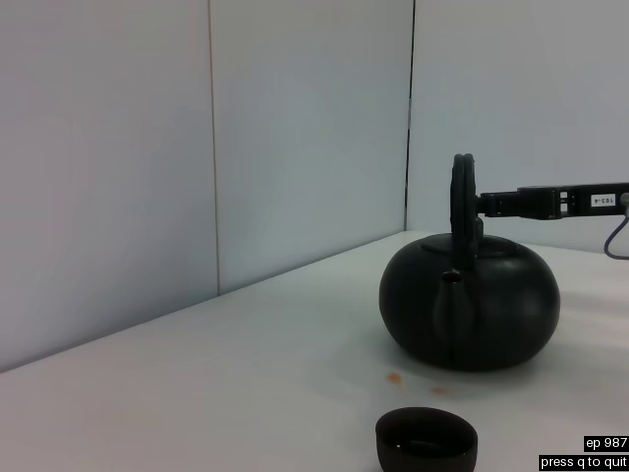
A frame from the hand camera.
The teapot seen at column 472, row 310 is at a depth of 0.405 m.
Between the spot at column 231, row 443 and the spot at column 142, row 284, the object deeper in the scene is the spot at column 142, row 284.
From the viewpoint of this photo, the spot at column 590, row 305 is 0.591 m away.
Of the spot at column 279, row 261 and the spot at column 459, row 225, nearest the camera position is the spot at column 459, row 225.
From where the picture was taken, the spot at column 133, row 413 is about 0.392 m away.
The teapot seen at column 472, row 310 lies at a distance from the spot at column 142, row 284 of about 0.309 m.
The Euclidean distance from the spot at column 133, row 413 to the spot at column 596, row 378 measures 0.323 m.
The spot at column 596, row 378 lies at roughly 0.433 m from the camera.
